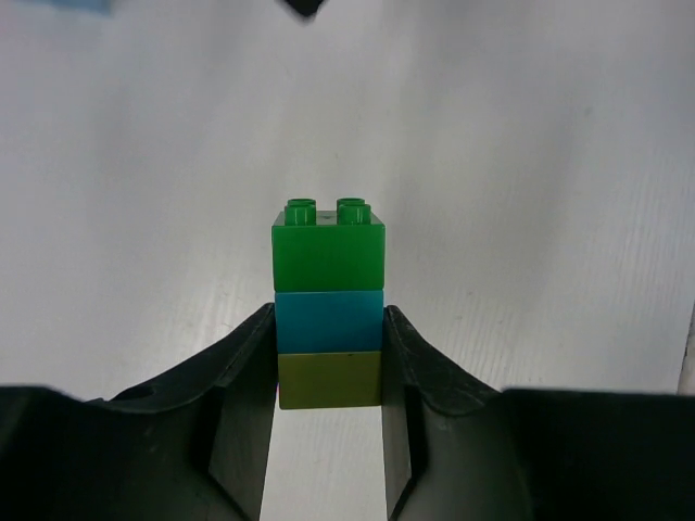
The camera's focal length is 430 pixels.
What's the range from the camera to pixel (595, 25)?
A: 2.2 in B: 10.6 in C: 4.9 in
B
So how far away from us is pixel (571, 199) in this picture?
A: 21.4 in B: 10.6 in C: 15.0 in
B
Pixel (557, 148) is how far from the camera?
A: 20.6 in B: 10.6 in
B
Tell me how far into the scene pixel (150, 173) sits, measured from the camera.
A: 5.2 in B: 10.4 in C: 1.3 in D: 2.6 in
B
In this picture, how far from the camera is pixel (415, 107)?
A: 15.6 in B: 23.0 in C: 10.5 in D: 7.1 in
C
